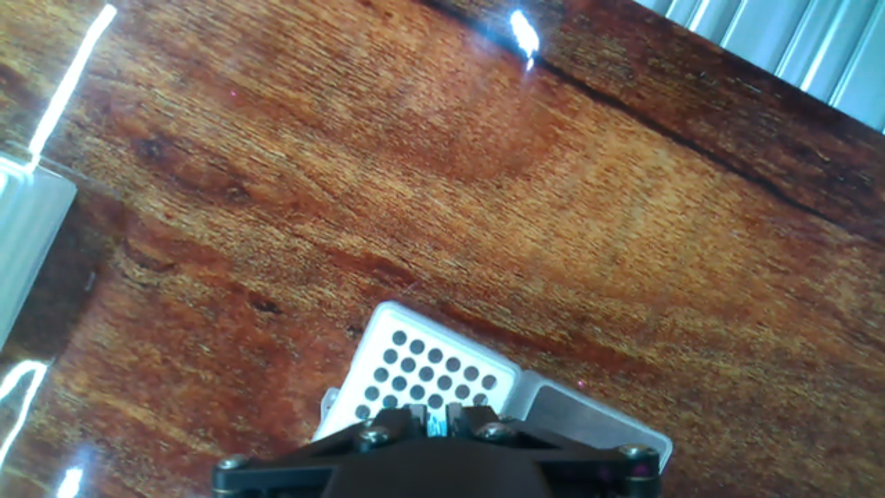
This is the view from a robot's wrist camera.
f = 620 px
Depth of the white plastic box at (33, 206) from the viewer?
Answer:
About 0.348 meters.
